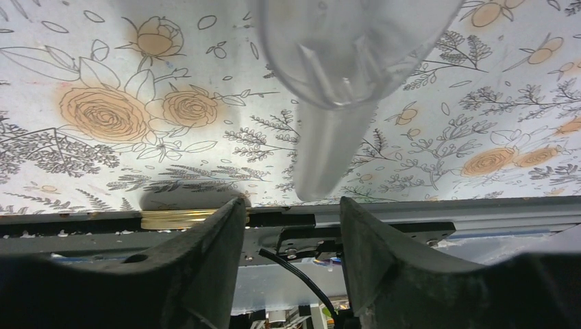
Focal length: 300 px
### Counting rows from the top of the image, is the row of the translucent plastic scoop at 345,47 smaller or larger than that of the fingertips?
Smaller.

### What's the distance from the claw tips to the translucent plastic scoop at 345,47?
Approx. 3.0 inches.

